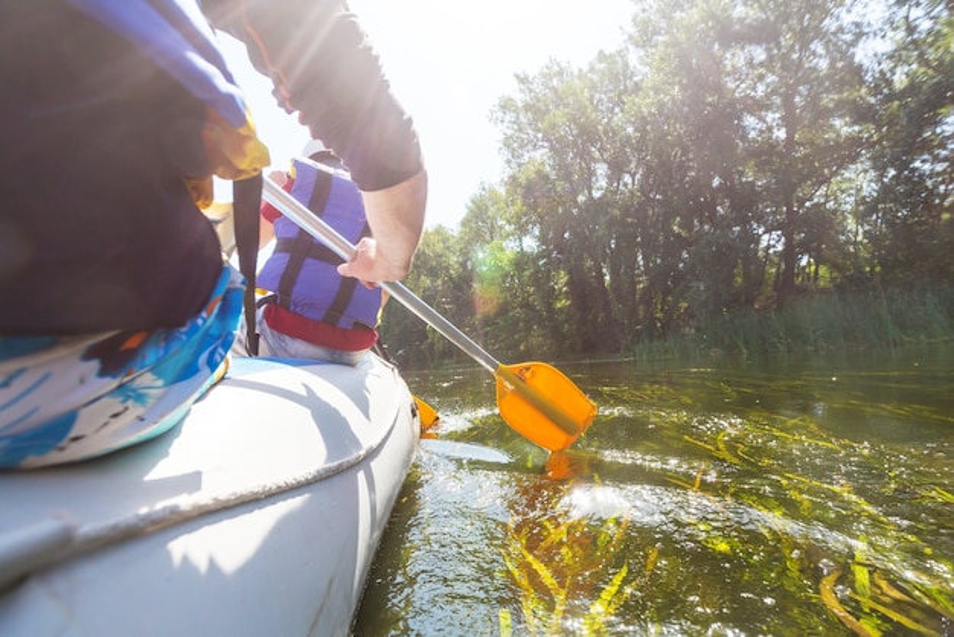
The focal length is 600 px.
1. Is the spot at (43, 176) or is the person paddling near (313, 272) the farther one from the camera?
the person paddling near (313, 272)
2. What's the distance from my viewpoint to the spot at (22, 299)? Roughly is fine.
about 82 cm
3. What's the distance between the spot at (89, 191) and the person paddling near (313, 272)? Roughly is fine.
about 138 cm
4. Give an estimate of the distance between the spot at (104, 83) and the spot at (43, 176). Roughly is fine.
about 15 cm
